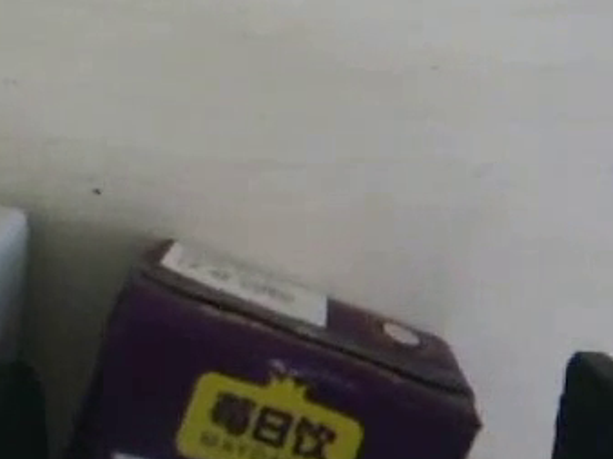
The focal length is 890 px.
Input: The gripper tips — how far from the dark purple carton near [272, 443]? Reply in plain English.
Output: Right now, the dark purple carton is 0.2 inches from the gripper tips.
